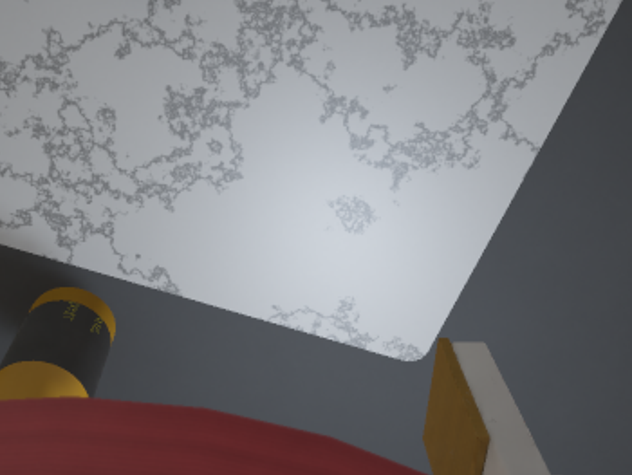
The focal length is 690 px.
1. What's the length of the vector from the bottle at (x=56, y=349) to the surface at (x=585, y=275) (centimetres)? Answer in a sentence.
Measured point to point, the bottle at (x=56, y=349) and the surface at (x=585, y=275) are 30.5 cm apart.
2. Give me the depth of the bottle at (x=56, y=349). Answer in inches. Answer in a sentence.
The depth of the bottle at (x=56, y=349) is 13.8 in.
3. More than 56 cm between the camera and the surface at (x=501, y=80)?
no
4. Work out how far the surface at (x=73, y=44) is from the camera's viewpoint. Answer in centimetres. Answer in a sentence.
The surface at (x=73, y=44) sits 34.0 cm from the camera.
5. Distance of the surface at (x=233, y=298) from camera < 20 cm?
no
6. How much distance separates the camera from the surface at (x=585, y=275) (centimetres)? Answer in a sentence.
The camera sees the surface at (x=585, y=275) at a depth of 42.4 cm.
